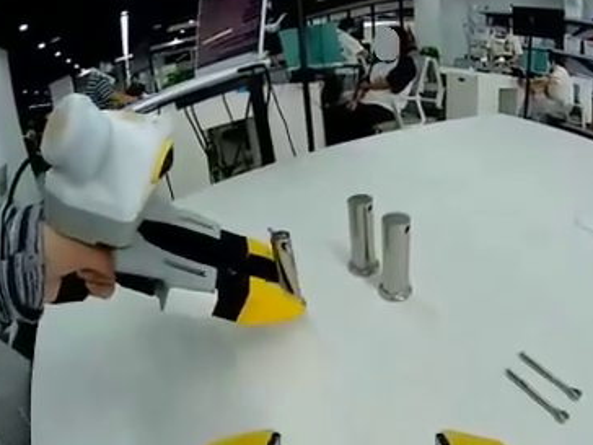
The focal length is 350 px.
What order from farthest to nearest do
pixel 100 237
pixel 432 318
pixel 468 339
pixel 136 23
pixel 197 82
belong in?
pixel 136 23 > pixel 197 82 > pixel 432 318 > pixel 468 339 > pixel 100 237

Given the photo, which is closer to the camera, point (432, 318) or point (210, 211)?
point (432, 318)

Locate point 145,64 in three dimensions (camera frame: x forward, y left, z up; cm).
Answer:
(395.8, 203.1, 216.9)

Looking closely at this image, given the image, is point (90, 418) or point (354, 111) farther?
point (354, 111)

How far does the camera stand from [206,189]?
54.0 centimetres

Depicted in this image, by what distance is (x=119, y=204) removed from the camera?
6.42 inches

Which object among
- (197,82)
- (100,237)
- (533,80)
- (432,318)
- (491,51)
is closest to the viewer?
(100,237)

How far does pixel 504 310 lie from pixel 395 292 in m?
0.086

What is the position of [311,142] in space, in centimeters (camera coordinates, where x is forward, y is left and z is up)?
(193.7, -8.1, 45.8)

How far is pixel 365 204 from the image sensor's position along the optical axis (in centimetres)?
25.6

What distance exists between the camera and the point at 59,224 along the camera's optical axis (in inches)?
6.25

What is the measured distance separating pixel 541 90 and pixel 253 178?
155.02 inches

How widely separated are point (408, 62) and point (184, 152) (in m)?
1.675

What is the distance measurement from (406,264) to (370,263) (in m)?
0.047

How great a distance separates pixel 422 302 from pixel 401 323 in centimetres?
2.9

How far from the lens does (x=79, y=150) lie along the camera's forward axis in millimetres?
143

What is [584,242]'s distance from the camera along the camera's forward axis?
0.273 m

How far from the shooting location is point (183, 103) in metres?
0.665

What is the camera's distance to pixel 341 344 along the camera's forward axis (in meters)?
0.217

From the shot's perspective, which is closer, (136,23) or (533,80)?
(533,80)

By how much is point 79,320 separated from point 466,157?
23.61 inches

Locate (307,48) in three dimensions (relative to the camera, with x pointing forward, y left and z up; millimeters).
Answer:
(1666, -30, 931)

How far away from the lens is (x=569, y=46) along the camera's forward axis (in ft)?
10.791
